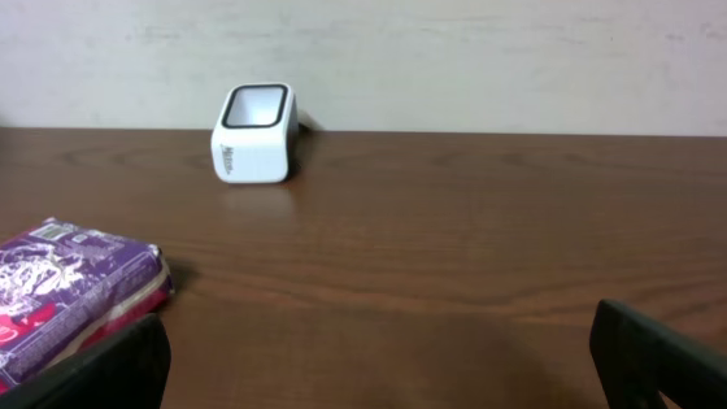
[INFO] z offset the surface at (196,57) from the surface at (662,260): 0.242 meters.
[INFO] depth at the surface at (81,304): 0.276 meters.
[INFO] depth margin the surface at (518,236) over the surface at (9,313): 0.126 meters.
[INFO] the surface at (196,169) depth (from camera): 0.543 meters.
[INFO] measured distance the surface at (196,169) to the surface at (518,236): 0.397 meters.
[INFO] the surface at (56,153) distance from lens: 0.610 meters.
